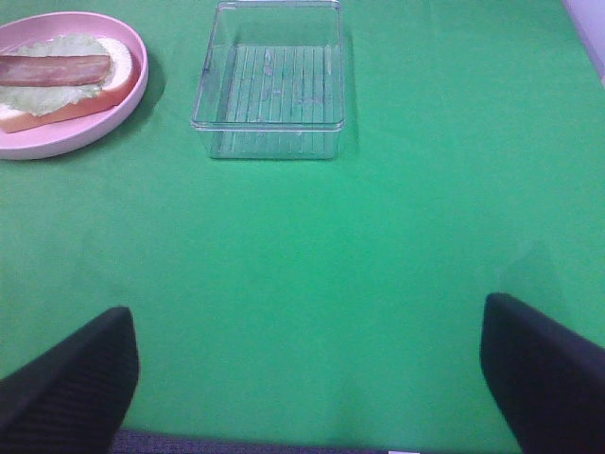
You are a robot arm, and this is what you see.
**Question:** After a 65 cm push forward along its pointing axis, is the end effector still shy of the sandwich? (yes/no)
**Answer:** No

**Question:** After a 16 cm push forward along its pointing axis, is the end effector still shy of the plate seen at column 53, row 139? (yes/no)
**Answer:** Yes

**Question:** hmm, the plate... left of my hand or right?
**Answer:** Left

**Question:** The sandwich: left or right of the hand?
**Answer:** Left

**Question:** In the wrist camera's image, what's the vertical gap between the sandwich and the gripper's pointing direction, in centimeters?
**Answer:** Up 2.8 cm

